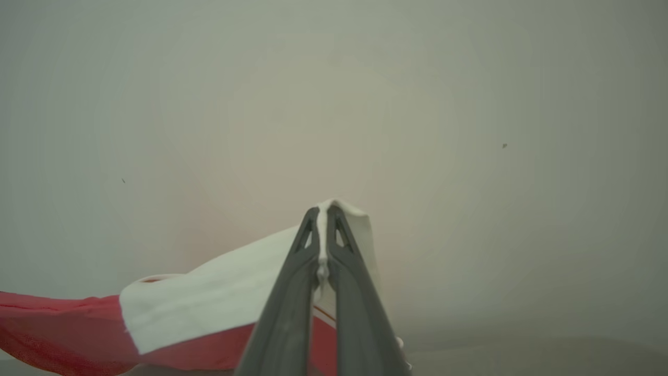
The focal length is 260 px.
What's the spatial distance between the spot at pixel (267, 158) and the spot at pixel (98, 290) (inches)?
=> 17.8 in
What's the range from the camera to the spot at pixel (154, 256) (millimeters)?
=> 441 mm
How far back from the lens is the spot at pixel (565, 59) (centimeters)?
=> 29.0 cm
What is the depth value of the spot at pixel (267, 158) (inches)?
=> 14.4 in
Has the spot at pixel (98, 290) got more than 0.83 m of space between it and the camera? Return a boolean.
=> false
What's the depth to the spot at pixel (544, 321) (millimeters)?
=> 376 mm
